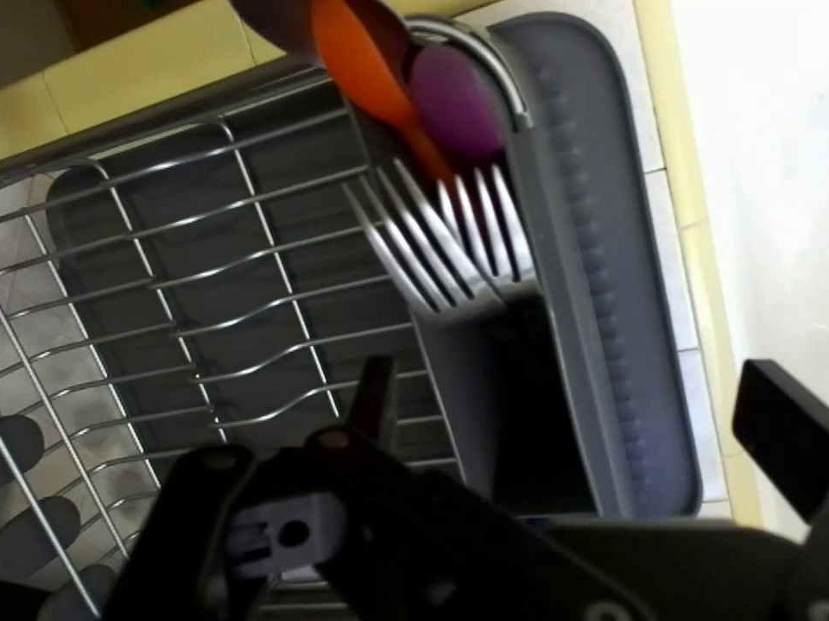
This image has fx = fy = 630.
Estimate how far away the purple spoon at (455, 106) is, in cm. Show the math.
True span ≈ 4.4 cm
Edge pixels: (425, 46), (484, 164)
Apparent span = √((484 − 425)² + (164 − 46)²) = 132 px
Depth = focal length × true span / apparent span = 630 × 4.4 / 132 = 21.0 cm
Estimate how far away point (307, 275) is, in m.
0.379
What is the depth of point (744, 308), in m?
0.528
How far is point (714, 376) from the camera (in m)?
0.390
